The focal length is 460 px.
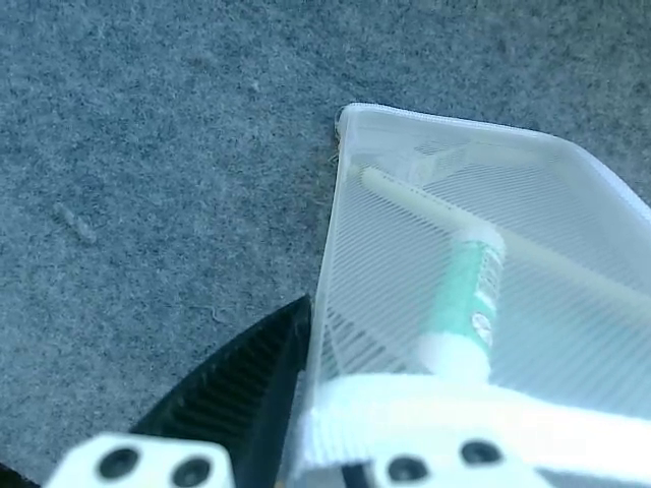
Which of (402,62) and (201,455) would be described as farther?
(402,62)

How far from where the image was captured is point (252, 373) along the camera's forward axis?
10.5 centimetres

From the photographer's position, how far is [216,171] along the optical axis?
0.248 m

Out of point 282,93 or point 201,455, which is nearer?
point 201,455

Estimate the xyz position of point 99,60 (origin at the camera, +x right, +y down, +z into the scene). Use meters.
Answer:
(-0.117, -0.095, 0.237)

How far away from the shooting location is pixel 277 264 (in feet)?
0.848

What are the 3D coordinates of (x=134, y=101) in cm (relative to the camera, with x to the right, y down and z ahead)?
(-10.0, -7.5, 24.1)

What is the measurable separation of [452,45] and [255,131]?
115 mm

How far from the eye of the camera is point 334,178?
25.3cm

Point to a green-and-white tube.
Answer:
[470,296]

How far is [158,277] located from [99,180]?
0.197 ft

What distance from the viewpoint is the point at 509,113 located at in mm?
256

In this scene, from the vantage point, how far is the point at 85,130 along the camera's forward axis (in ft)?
0.798

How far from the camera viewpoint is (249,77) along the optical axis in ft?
0.787

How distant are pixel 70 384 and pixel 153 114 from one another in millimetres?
161

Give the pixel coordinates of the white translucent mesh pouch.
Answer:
[447, 264]

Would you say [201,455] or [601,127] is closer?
[201,455]

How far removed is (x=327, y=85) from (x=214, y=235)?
0.101 metres

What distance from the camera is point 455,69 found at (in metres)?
0.251
